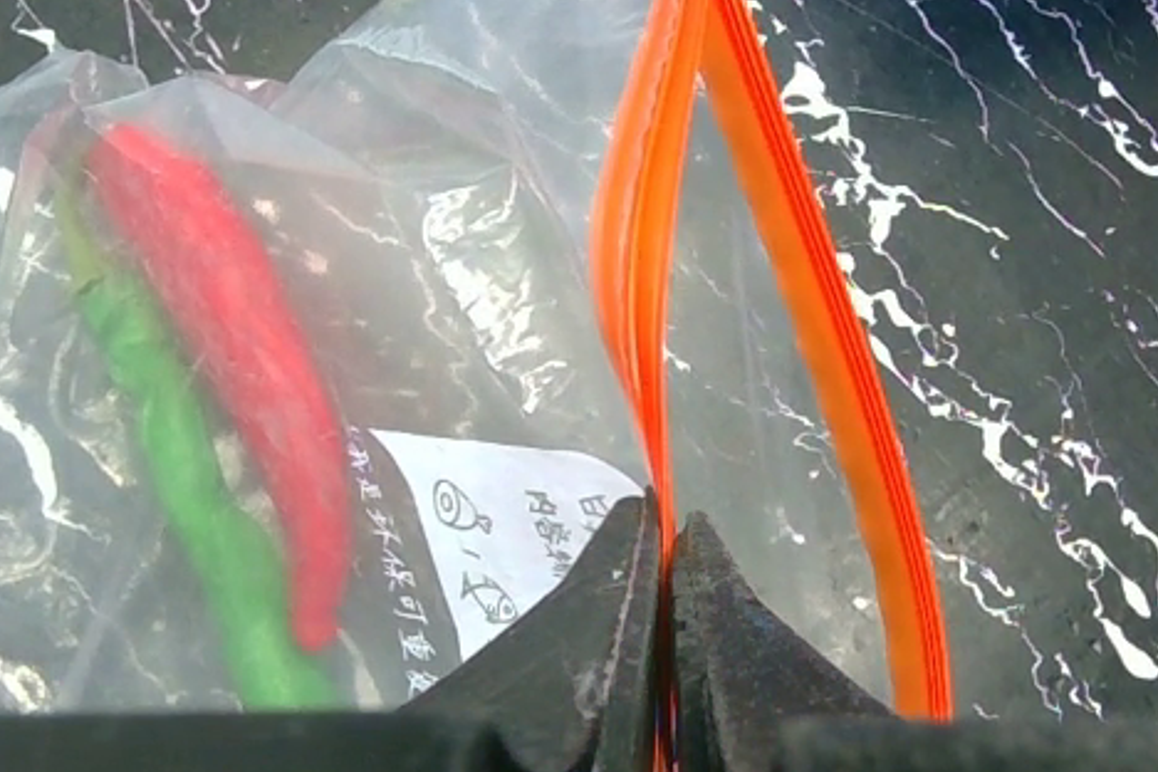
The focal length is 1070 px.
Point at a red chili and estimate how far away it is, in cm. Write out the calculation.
Pixel: (169, 209)
Opposite edges: (138, 126), (344, 587)
Size in the image = sqrt((344 - 138)^2 + (587 - 126)^2) = 505 px
Real size ≈ 14.7 cm
Distance = focal length * real size / size in the image = 1070 * 14.7 / 505 = 31.1 cm
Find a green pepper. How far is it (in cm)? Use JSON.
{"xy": [228, 548], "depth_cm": 29.5}
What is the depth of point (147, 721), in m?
0.03
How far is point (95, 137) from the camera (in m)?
0.31
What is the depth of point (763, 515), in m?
0.34
